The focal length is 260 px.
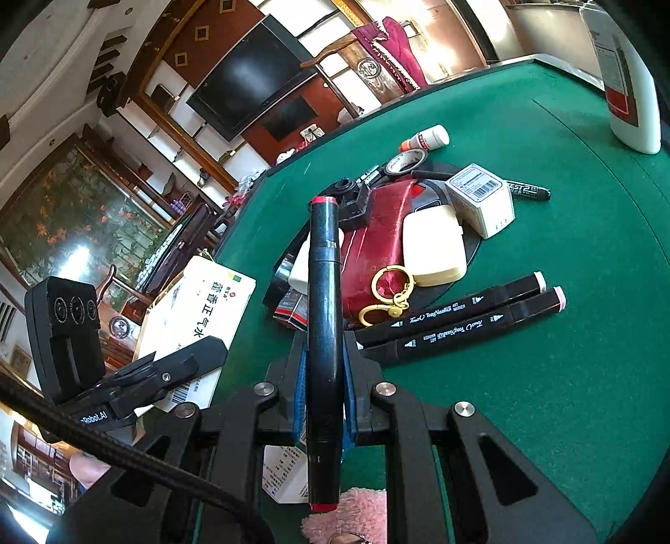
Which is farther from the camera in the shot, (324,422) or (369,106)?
(369,106)

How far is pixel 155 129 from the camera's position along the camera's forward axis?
7.204ft

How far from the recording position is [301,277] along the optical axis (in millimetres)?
198

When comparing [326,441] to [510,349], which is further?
[510,349]

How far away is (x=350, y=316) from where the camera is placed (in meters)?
0.20

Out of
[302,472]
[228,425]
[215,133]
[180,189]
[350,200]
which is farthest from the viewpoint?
[180,189]

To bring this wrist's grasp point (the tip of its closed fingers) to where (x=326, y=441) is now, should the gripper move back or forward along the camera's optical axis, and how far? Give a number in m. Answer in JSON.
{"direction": "back", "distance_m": 0.042}

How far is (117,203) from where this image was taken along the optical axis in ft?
7.91

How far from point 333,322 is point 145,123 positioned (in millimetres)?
3352

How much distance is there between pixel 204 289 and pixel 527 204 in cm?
25.5

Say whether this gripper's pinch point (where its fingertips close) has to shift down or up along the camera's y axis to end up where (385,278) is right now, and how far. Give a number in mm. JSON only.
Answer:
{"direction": "up", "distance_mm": 34}

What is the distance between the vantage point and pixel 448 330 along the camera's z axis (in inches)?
5.55

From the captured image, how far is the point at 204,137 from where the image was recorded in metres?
2.36

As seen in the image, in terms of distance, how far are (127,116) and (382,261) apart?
3487 millimetres

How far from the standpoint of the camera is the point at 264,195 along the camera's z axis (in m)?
0.63

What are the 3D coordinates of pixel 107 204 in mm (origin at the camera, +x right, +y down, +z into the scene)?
(-2626, -864, 2298)

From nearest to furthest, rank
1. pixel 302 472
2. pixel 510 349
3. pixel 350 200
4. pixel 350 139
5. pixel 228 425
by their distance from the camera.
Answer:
pixel 228 425 < pixel 510 349 < pixel 302 472 < pixel 350 200 < pixel 350 139

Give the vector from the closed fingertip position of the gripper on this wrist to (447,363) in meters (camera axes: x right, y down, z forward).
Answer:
(0.076, 0.018, 0.010)

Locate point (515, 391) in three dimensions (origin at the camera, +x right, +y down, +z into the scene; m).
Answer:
(0.105, 0.063, 0.100)

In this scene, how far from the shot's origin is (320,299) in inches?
3.80

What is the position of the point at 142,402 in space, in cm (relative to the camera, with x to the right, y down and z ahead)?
(-10.1, 7.3, 10.8)

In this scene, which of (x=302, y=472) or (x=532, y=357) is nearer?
(x=532, y=357)

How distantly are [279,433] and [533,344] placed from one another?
0.460 feet

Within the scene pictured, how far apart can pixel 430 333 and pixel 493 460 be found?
0.11 meters

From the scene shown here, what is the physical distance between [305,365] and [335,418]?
25 mm

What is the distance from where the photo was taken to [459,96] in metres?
0.33

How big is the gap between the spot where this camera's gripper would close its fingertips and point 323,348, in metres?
0.04
